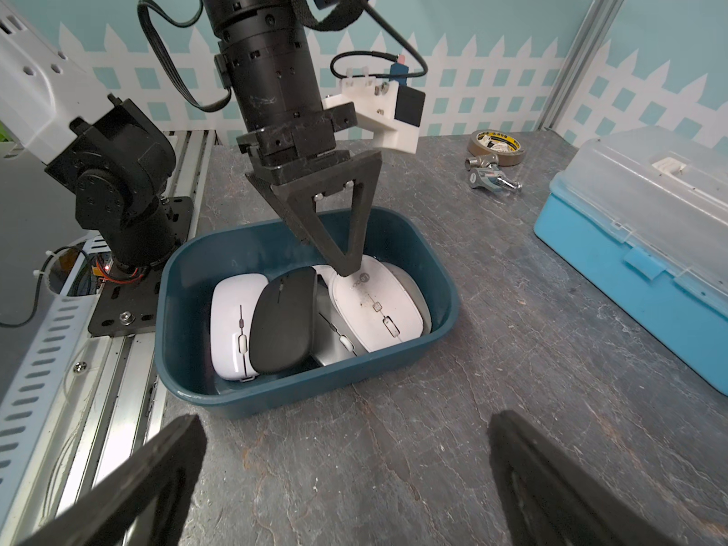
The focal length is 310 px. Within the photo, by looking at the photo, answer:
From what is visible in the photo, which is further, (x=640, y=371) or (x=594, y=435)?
(x=640, y=371)

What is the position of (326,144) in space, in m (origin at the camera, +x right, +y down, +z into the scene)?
(-0.024, -0.075, 0.188)

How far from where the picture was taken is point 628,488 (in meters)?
0.253

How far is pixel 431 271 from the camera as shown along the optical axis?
0.301m

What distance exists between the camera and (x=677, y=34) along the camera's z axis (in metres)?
0.497

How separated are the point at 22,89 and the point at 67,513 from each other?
0.898 feet

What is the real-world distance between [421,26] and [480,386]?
55.7 cm

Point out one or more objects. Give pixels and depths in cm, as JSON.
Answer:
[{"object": "box", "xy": [293, 391], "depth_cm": 22.6}, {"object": "white mouse", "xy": [369, 302], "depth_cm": 26.3}]

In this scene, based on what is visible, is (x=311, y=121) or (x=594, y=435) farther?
(x=594, y=435)

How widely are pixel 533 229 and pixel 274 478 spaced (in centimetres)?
43.1

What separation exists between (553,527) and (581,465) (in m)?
0.235

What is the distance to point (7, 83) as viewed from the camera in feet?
0.619

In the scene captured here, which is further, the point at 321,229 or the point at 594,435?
the point at 594,435

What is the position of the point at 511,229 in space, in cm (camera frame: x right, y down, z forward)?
(20.8, -5.9, 44.8)

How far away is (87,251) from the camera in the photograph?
33.8cm

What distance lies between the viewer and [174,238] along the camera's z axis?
0.340m

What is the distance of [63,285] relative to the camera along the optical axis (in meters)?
0.309

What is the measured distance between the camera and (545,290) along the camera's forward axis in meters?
0.378
